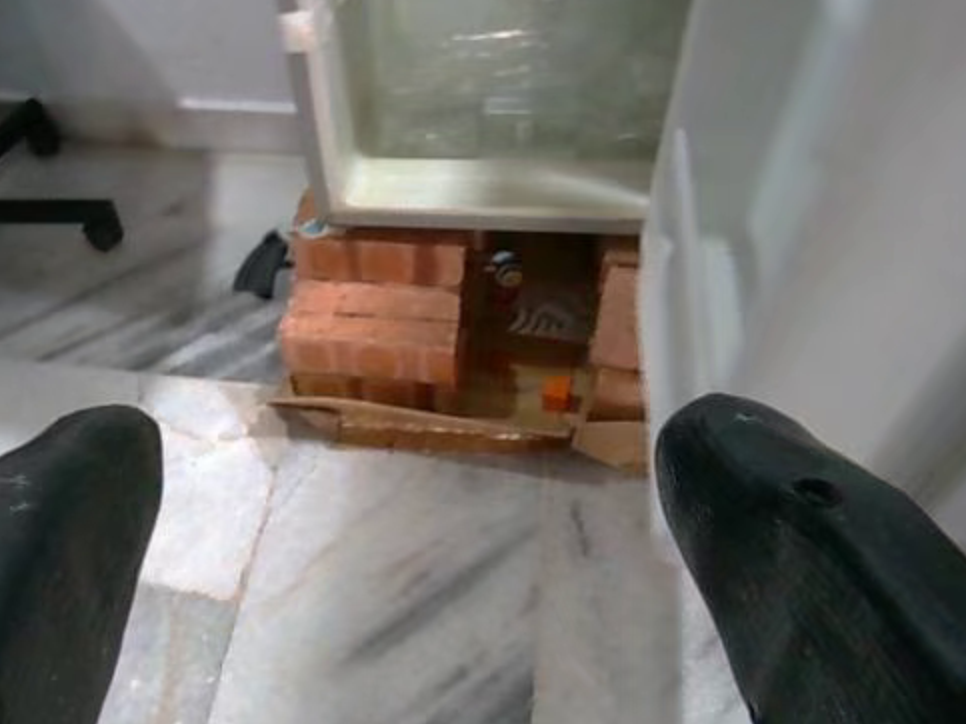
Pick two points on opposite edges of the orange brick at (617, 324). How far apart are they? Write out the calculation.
True span ≈ 10.5 cm
Edge pixels: (613, 366), (625, 267)
Apparent span = sqrt((625 - 613)^2 + (366 - 267)^2) = 100 px
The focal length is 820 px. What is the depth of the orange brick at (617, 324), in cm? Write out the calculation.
Depth = focal length * true span / apparent span = 820 * 10.5 / 100 = 86.1 cm
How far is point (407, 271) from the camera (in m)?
0.935
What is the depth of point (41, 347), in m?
1.137
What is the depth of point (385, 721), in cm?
77.7
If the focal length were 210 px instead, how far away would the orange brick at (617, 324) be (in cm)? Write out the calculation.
Depth = focal length * true span / apparent span = 210 * 10.5 / 100 = 22.1 cm
